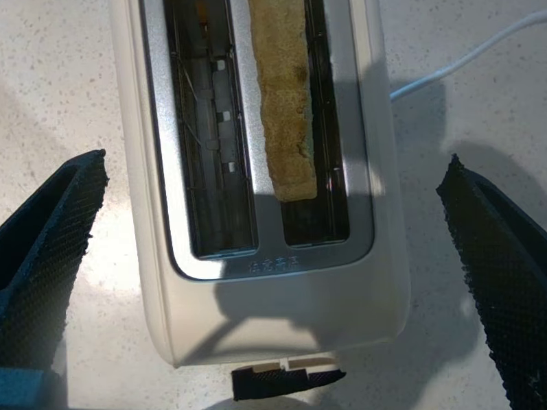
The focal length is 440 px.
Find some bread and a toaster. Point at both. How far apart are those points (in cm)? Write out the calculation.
Bread: at (283, 73), depth ≈ 13.9 cm
Toaster: at (274, 276), depth ≈ 20.1 cm
Gap across the image ≈ 7.6 cm
Depth gap = 20.1 − 13.9 = 6.2 cm
Distance = √(gap across the image² + depth gap²) = √(7.6² + 6.2²) = 9.8 cm
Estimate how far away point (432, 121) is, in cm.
37.2
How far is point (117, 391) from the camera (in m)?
0.370
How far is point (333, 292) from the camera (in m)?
0.202
